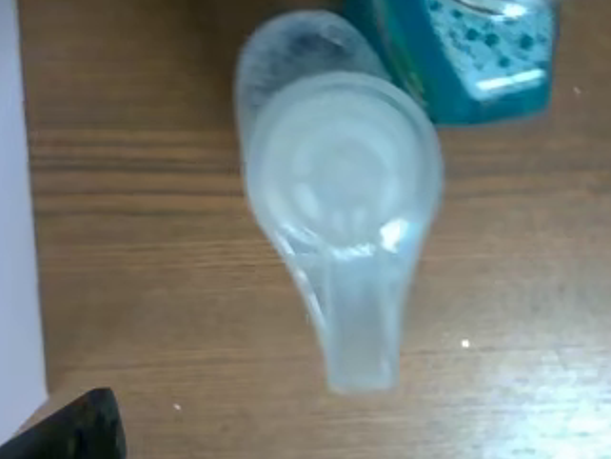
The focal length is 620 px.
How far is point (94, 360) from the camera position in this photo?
0.28m

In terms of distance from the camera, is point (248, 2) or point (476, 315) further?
point (476, 315)

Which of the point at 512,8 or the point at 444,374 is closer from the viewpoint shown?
the point at 512,8

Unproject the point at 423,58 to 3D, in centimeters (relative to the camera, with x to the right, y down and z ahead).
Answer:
(2.8, -4.1, 14.2)

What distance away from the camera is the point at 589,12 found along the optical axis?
0.854 ft

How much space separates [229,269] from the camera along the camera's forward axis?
0.913 feet

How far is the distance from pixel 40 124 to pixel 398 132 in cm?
20.7

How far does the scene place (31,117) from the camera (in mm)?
268

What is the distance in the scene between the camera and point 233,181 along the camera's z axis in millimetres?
272

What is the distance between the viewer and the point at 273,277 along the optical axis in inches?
10.99

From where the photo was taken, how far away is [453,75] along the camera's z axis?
137mm

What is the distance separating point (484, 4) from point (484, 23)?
0.73 inches

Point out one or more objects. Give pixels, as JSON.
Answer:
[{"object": "clear-capped bottle", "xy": [337, 170]}]

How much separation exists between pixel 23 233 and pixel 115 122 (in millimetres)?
58

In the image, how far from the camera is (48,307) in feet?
0.92

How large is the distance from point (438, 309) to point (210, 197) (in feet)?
0.38

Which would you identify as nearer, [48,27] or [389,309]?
[389,309]

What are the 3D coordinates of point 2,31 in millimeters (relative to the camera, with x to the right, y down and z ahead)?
(-117, -77, 248)
